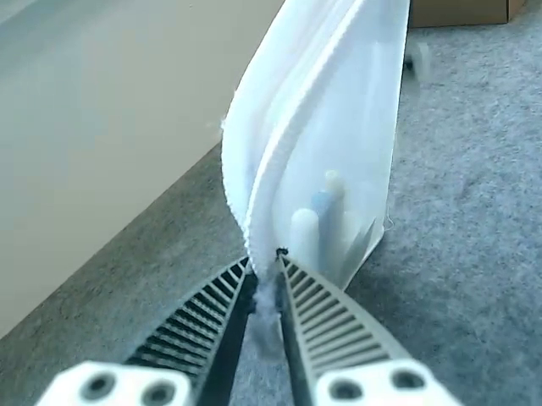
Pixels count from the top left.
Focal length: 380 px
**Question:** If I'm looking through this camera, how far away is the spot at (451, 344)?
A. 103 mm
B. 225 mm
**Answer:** B. 225 mm

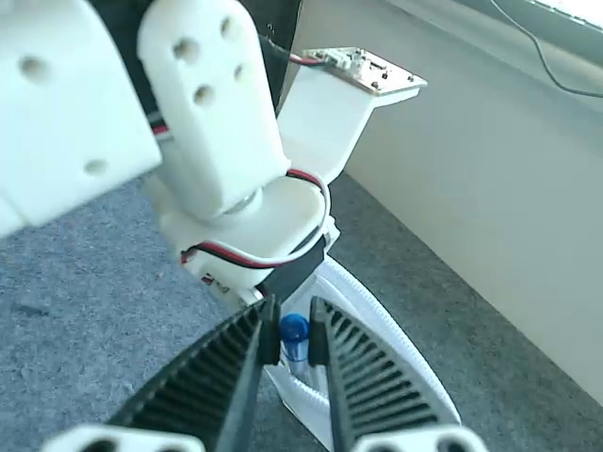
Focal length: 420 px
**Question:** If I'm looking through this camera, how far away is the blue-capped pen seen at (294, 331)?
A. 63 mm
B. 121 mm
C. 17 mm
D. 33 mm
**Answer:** B. 121 mm

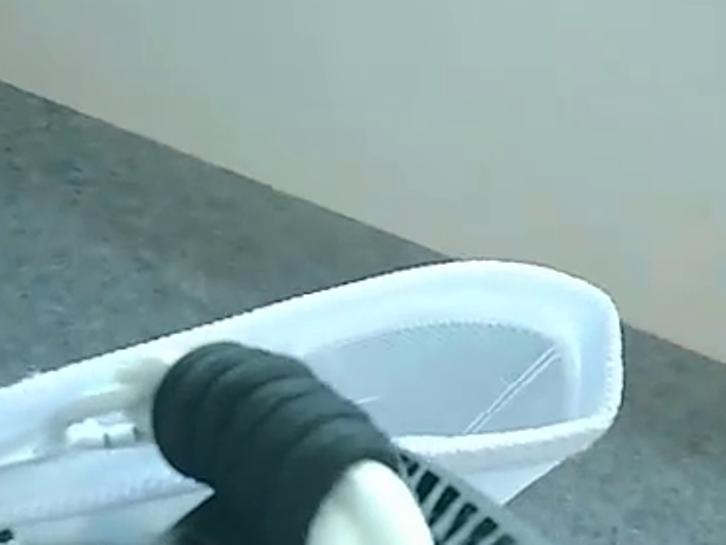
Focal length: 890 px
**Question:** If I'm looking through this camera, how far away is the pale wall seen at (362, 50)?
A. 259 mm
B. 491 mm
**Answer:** B. 491 mm

